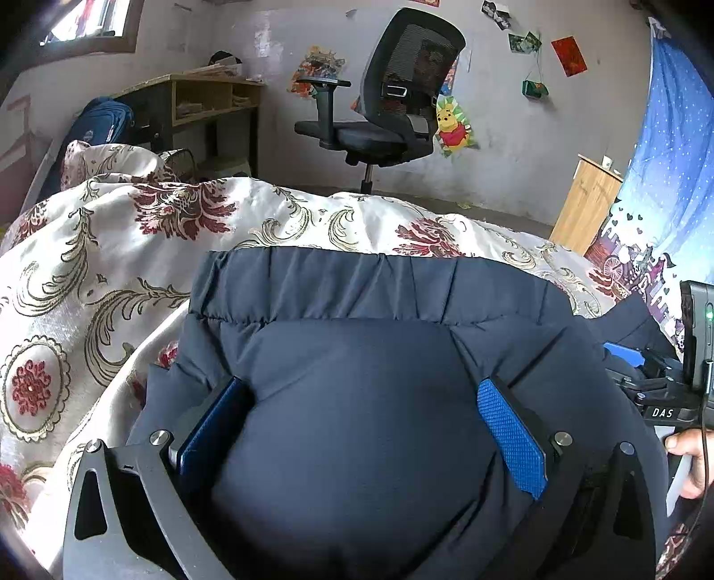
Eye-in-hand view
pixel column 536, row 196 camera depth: 182.0 centimeters.
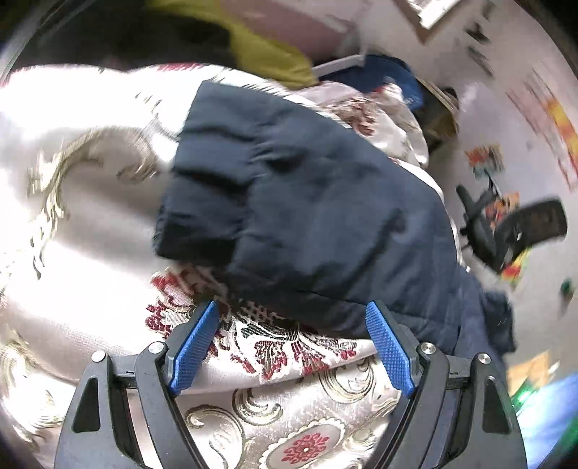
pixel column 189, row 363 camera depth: 7.0 centimeters.
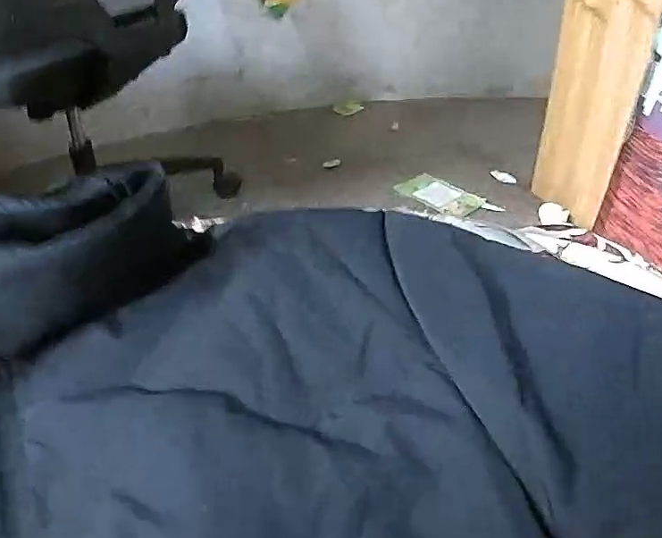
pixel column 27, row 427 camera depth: 19.7 centimeters.
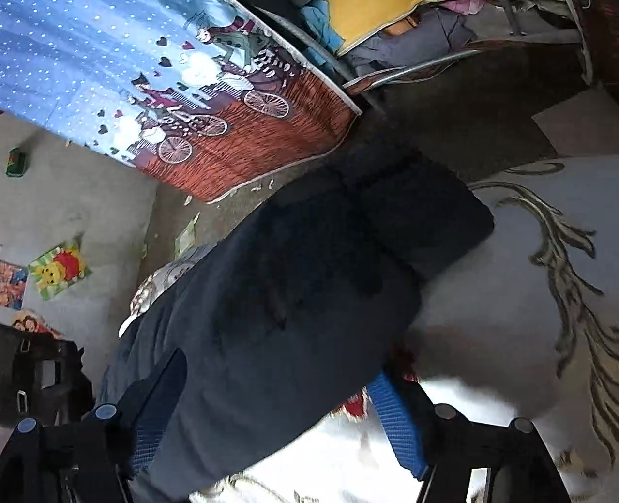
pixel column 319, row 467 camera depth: 10.7 centimeters.
